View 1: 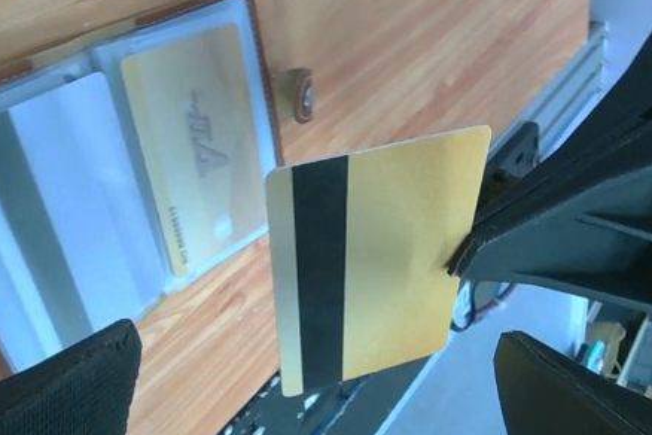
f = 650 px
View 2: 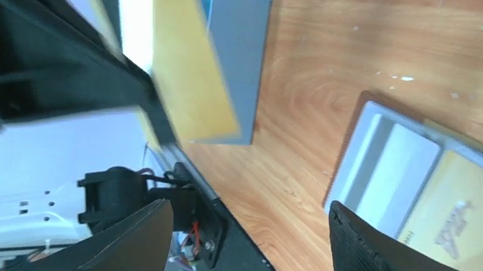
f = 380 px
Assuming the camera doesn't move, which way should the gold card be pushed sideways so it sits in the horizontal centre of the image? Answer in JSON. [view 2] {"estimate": "left"}
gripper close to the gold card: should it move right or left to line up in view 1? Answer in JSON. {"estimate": "left"}
